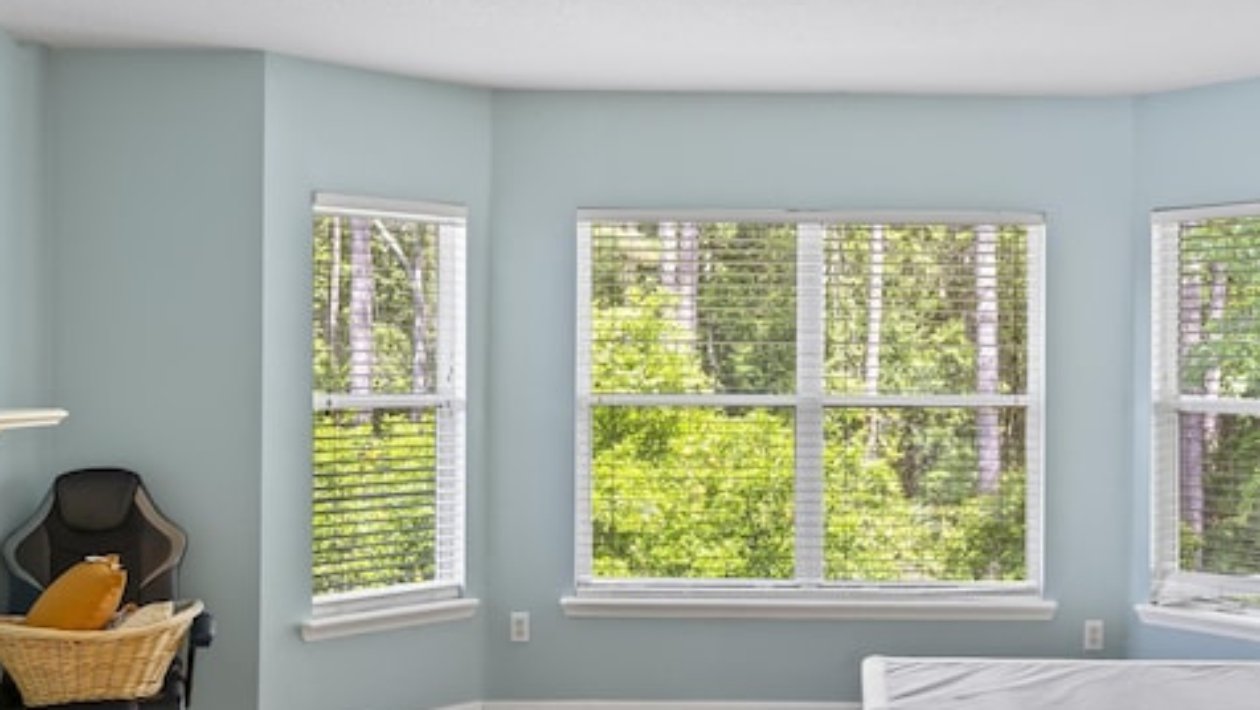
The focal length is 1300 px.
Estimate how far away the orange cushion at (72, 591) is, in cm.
377.1
